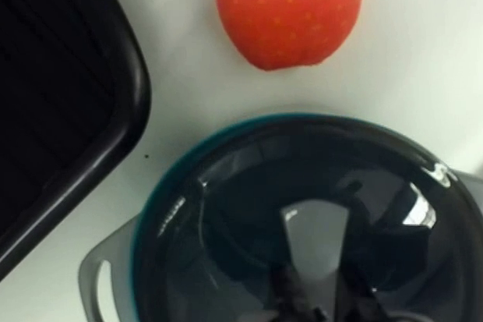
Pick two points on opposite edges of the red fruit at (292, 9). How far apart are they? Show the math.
True span: about 5.0 cm
Opposite edges: (216, 9), (360, 9)
Span in the image = 360 - 216 = 144 px
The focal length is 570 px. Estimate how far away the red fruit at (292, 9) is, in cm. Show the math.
Distance from the camera = focal length * true span / span in the image = 570 * 5.0 / 144 = 19.8 cm
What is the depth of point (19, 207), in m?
0.278
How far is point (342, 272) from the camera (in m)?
0.159
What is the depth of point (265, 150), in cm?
17.5
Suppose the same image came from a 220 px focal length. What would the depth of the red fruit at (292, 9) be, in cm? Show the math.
Distance from the camera = focal length * true span / span in the image = 220 * 5.0 / 144 = 7.6 cm
